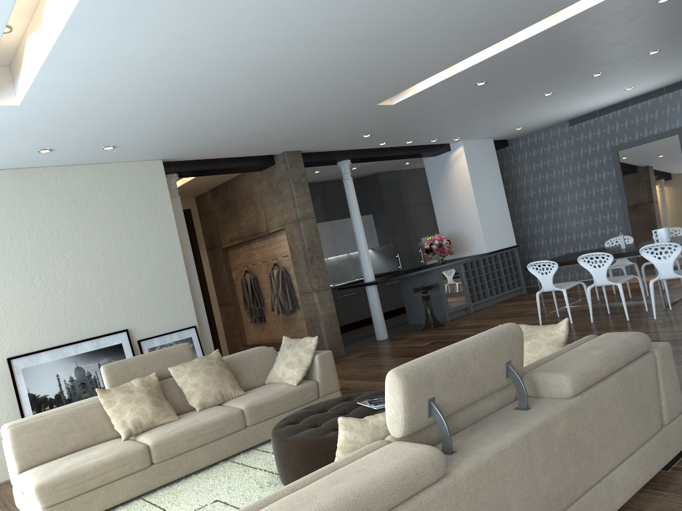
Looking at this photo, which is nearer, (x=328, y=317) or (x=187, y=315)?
(x=187, y=315)

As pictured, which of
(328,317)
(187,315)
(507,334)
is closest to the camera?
(507,334)

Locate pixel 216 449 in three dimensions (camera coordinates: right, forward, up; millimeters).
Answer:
(-970, 4588, -1508)

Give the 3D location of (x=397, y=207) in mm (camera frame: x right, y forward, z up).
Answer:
(1208, 12533, 1025)

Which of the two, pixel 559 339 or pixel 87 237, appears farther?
pixel 87 237

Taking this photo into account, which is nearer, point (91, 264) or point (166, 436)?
point (166, 436)

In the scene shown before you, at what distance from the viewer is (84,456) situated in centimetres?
425

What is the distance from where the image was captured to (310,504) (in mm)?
1724

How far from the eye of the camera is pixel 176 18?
353 centimetres

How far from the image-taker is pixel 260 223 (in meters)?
8.90

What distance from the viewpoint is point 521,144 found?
38.4ft

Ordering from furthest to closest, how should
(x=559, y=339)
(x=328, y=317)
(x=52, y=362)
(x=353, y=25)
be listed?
(x=328, y=317)
(x=52, y=362)
(x=353, y=25)
(x=559, y=339)

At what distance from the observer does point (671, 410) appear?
301 centimetres

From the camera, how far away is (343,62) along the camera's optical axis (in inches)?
196

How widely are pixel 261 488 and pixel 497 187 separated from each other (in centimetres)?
840

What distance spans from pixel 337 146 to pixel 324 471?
6973 millimetres

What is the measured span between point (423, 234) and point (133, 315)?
7650 millimetres

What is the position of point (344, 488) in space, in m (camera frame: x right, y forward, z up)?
(0.01, 1.79, -0.71)

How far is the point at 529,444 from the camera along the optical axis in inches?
88.9

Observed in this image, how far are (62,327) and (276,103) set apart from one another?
3171mm

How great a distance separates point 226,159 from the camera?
7869 millimetres

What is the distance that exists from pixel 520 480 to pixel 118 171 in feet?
18.9

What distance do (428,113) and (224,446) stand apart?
4983 millimetres
